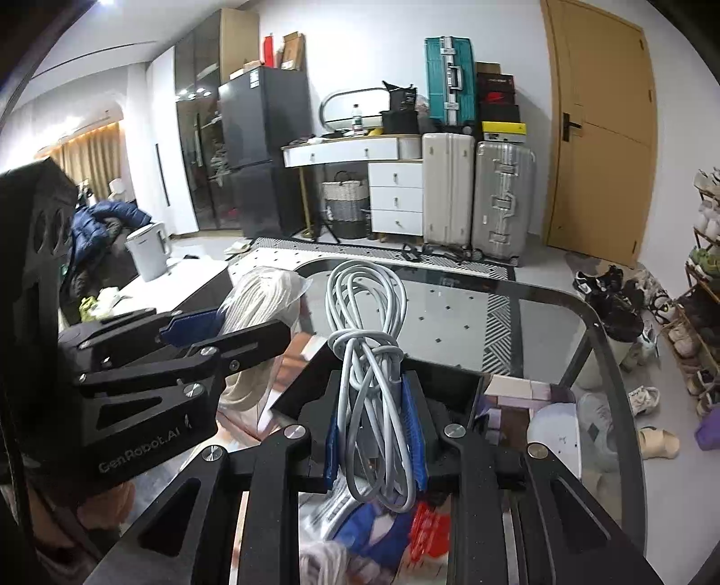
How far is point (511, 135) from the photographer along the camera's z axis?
1.178 meters

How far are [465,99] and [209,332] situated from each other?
1.649 metres

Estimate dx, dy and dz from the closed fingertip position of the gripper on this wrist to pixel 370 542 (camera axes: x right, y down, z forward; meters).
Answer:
(-0.003, 0.172, 0.055)

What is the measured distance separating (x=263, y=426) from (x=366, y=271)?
247 mm

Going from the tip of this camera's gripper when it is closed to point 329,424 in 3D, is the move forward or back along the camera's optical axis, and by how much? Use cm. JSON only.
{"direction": "back", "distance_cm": 4.5}

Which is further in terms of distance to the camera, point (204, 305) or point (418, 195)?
point (418, 195)

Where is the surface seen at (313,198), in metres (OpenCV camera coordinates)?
(-0.479, -0.916, 2.070)

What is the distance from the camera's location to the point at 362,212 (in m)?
1.820

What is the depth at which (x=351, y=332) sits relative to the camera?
0.118m

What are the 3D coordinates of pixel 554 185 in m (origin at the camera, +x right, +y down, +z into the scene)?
(1.289, -0.898, 1.508)

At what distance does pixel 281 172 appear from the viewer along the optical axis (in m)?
1.789

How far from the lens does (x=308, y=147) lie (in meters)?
1.572

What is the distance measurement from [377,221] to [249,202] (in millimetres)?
1103

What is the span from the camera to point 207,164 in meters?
1.956

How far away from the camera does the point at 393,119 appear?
4.389ft

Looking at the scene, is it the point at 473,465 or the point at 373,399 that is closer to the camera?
the point at 473,465

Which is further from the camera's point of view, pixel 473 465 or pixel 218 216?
pixel 218 216

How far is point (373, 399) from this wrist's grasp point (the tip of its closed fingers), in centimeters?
2.6

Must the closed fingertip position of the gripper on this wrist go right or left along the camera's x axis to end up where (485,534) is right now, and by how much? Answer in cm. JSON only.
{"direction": "right", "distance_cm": 2.2}

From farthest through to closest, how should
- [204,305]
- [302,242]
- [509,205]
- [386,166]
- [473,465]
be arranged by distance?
1. [302,242]
2. [386,166]
3. [509,205]
4. [204,305]
5. [473,465]

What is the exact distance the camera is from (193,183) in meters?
2.127

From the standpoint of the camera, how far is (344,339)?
0.384ft

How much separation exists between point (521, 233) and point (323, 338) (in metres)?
1.418

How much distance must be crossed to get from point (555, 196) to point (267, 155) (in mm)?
2084

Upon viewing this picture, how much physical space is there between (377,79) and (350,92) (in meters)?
0.223

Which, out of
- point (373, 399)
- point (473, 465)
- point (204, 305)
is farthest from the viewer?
point (204, 305)

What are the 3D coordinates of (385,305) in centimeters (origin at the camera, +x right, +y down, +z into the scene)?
(0.7, -0.3, 14.7)
